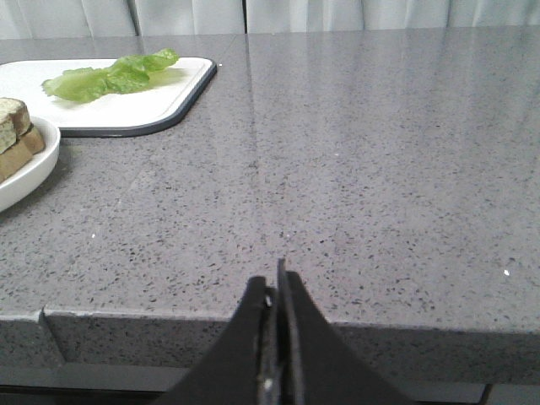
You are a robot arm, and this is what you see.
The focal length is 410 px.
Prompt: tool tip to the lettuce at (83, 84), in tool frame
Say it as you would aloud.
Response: Left: twenty centimetres; up: two centimetres; forward: thirty-five centimetres.

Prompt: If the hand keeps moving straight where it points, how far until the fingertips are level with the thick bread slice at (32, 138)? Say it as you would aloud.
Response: Twenty-three centimetres.

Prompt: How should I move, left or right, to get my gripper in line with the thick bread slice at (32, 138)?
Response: Left.

